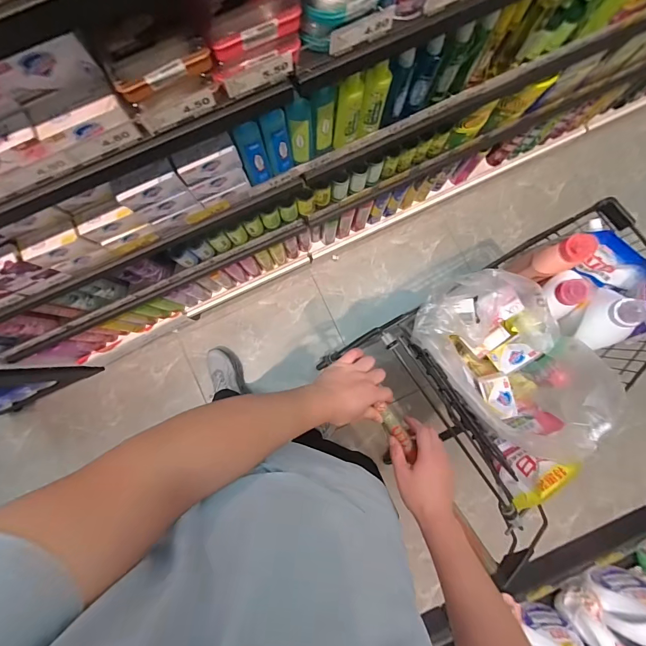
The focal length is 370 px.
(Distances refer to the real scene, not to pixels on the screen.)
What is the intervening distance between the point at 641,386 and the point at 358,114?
1.75 meters

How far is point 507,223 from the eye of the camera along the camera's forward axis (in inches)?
65.71

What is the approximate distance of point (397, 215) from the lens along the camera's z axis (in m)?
1.50

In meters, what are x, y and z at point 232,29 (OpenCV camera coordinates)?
(-0.105, -0.338, 0.428)

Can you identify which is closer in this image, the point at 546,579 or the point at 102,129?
the point at 102,129

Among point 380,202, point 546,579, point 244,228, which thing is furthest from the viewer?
point 546,579

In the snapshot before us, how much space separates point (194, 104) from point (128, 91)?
0.08m

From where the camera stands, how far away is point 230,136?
0.60 metres

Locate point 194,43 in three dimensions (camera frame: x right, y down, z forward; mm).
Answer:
(-147, -319, 425)

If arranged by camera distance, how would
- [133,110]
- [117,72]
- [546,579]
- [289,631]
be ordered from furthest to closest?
[546,579]
[133,110]
[117,72]
[289,631]

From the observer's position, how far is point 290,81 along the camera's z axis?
20.01 inches

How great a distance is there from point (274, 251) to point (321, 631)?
1097 millimetres

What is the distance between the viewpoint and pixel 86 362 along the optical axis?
139.4 cm

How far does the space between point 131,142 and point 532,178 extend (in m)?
1.76

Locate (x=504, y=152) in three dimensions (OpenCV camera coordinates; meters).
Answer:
(0.690, -0.648, 1.413)

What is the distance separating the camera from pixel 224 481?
0.39m

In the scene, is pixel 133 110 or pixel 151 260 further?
pixel 151 260

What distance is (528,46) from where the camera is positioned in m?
0.75

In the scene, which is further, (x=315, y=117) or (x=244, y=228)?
(x=244, y=228)

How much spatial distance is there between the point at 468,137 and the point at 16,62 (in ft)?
3.38

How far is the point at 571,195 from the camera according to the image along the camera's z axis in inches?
66.62

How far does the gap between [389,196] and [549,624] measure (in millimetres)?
1547

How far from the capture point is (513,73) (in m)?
0.81
